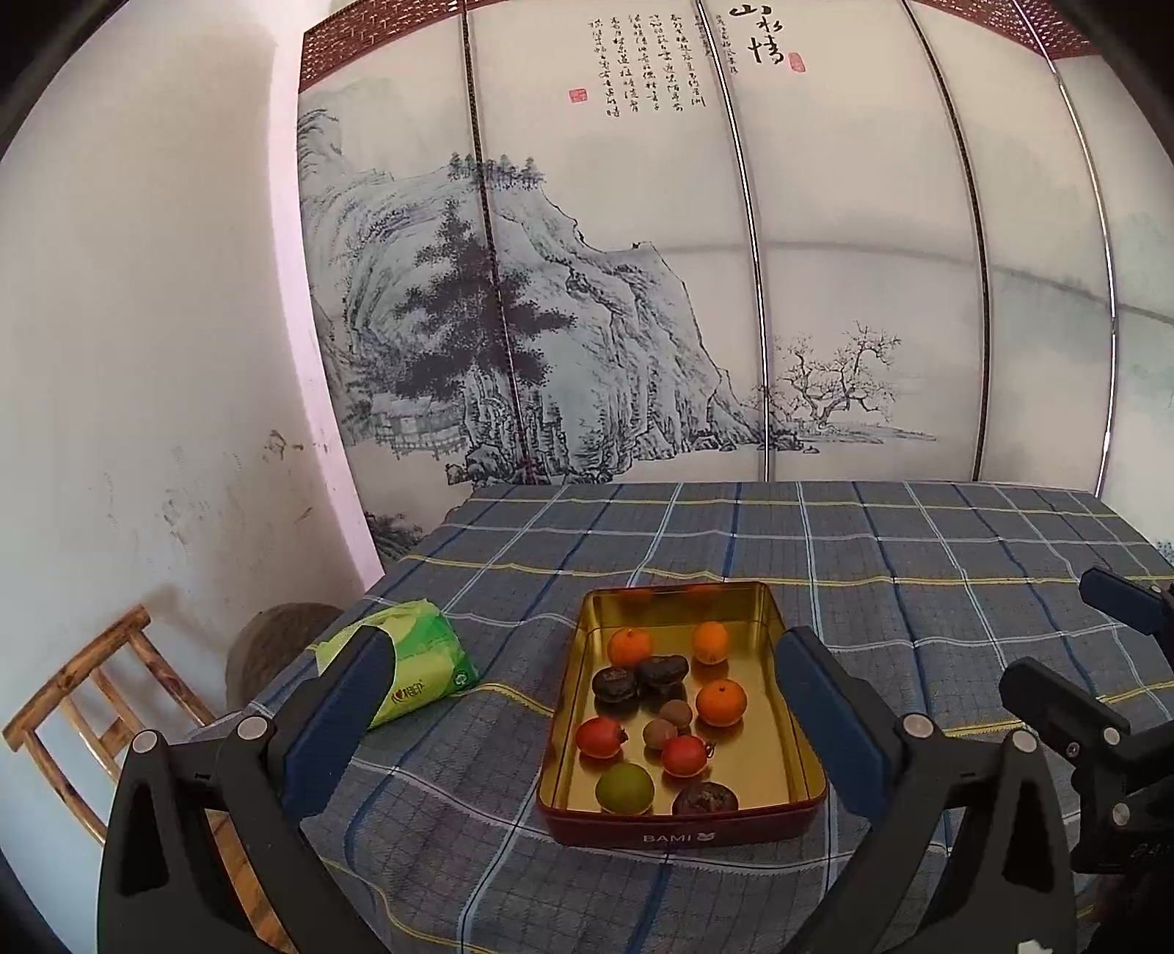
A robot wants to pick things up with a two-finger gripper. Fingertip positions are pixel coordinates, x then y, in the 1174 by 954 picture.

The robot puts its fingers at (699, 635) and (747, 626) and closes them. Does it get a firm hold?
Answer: No

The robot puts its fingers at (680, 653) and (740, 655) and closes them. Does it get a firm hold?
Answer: Yes

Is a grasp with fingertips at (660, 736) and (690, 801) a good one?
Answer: No

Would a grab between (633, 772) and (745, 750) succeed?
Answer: Yes

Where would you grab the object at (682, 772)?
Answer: [[669, 735], [703, 793]]

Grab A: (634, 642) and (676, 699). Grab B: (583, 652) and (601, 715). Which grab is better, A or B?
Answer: A

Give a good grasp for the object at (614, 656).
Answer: [[657, 640], [685, 699]]

